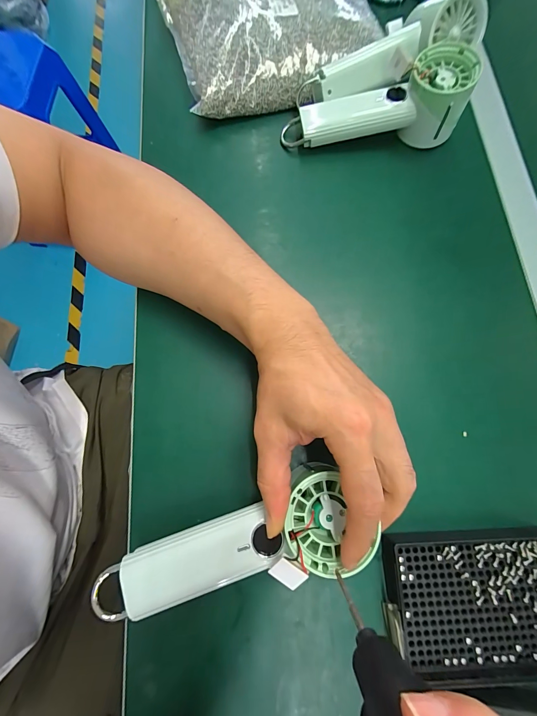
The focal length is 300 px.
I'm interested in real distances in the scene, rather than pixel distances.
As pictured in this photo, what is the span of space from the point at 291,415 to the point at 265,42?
393 mm

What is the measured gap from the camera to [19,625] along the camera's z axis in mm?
266

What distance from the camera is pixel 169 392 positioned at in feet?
0.883

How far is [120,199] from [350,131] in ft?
0.835

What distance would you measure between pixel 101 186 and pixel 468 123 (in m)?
0.371

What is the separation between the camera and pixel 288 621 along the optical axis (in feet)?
0.748

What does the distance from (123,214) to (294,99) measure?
0.258 meters

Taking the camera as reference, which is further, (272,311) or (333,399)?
(272,311)

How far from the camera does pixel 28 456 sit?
10.71 inches

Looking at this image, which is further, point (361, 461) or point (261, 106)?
point (261, 106)

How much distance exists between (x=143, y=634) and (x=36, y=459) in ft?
0.578

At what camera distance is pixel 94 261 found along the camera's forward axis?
0.848 ft

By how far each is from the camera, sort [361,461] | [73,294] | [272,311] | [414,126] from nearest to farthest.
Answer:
[361,461] < [272,311] < [414,126] < [73,294]

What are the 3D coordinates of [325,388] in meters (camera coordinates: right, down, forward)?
(0.034, 0.018, 0.177)

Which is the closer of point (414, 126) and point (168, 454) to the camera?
point (168, 454)

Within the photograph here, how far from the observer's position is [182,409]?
269 mm

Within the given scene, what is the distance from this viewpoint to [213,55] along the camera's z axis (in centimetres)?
30.8

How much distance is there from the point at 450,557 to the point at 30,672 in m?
0.451

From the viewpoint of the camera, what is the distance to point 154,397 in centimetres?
26.7

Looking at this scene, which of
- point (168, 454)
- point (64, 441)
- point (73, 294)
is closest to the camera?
point (168, 454)

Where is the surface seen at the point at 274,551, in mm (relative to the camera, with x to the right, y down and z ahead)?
(4, 131, 200)

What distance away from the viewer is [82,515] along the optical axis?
353 millimetres

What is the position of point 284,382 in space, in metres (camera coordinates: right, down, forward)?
(0.010, 0.016, 0.188)
